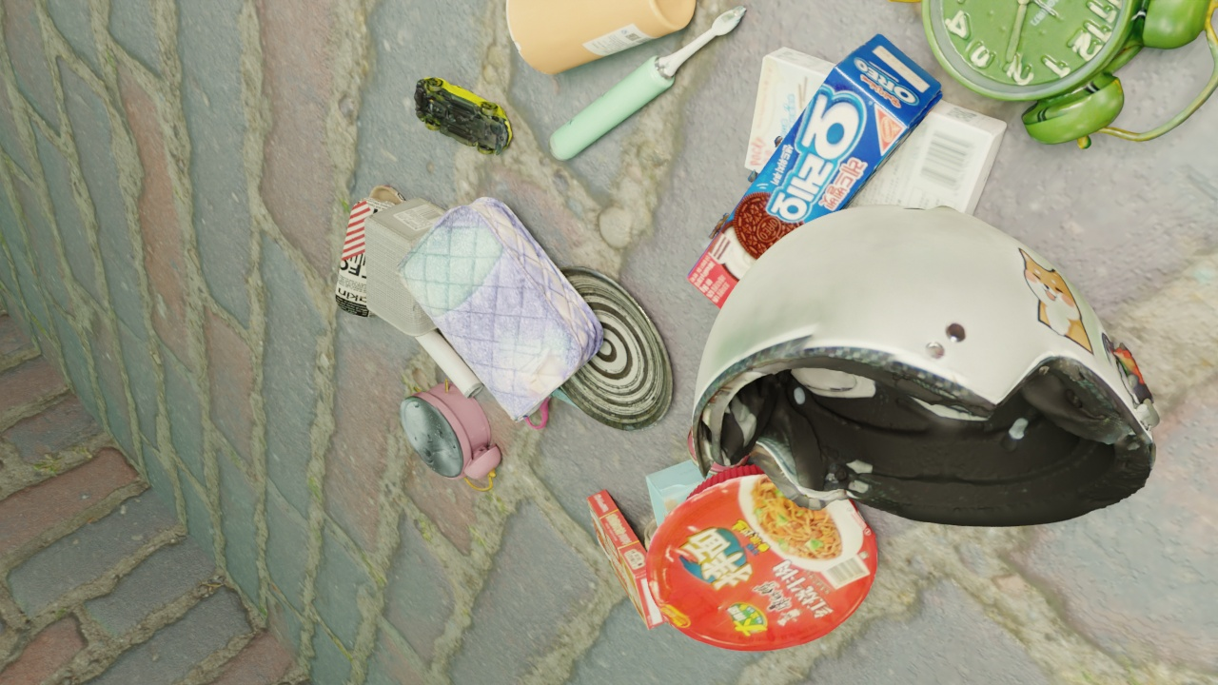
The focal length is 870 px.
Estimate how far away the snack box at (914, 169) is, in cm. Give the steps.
Opposite edges: (755, 102), (987, 179)
Real size ≈ 15.9 cm
Size in the image = √((987 − 755)² + (179 − 102)²) = 244 px
Depth = focal length × real size / size in the image = 870 × 15.9 / 244 = 56.7 cm
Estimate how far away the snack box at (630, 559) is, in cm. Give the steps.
Opposite edges: (595, 493), (662, 623)
Real size ≈ 15.6 cm
Size in the image = √((662 − 595)² + (623 − 493)²) = 146 px
Depth = focal length × real size / size in the image = 870 × 15.6 / 146 = 93.0 cm
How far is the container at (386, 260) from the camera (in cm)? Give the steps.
Opposite edges: (416, 198), (406, 334)
Real size ≈ 14.7 cm
Size in the image = √((416 − 406)² + (334 − 198)²) = 136 px
Depth = focal length × real size / size in the image = 870 × 14.7 / 136 = 94.0 cm
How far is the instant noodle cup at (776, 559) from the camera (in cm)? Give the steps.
Opposite edges: (646, 559), (877, 559)
Real size ≈ 19.8 cm
Size in the image = 877 − 646 = 231 px
Depth = focal length × real size / size in the image = 870 × 19.8 / 231 = 74.6 cm
